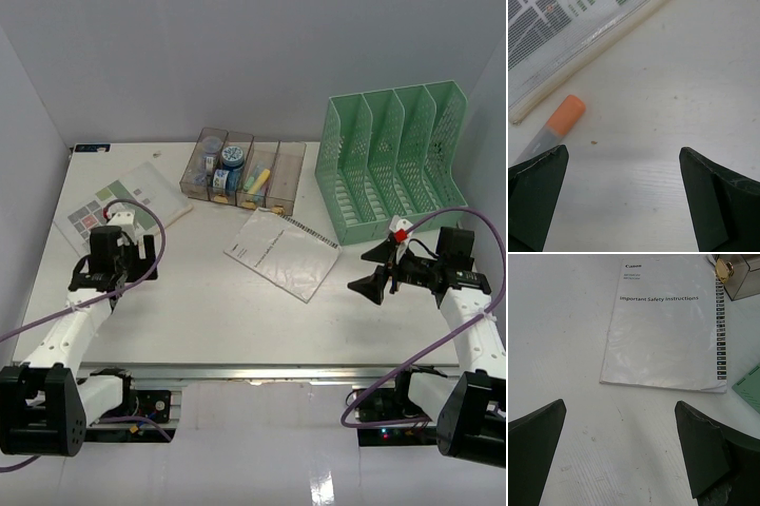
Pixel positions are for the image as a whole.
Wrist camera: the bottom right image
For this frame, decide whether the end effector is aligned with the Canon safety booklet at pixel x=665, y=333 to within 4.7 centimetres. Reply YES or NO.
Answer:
NO
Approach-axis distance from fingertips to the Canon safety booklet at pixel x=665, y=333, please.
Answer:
188 millimetres
